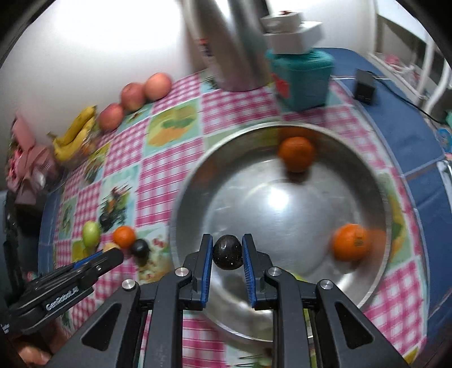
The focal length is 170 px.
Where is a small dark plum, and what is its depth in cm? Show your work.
Location: (226, 257)
Edge pixels: (227, 234), (227, 270)
Size in the image = 270 - 234 = 36 px
True size ~ 2.6 cm
Distance from the camera = focal length * true size / size in the image = 170 * 2.6 / 36 = 12.3 cm
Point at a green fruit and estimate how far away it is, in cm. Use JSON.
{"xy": [91, 229], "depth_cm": 23.1}
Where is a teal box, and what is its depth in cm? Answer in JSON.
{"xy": [300, 77], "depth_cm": 16.7}
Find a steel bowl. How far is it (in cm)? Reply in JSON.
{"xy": [239, 189], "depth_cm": 20.6}
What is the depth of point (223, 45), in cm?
19.8
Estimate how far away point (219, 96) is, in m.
0.291
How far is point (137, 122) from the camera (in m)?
0.347
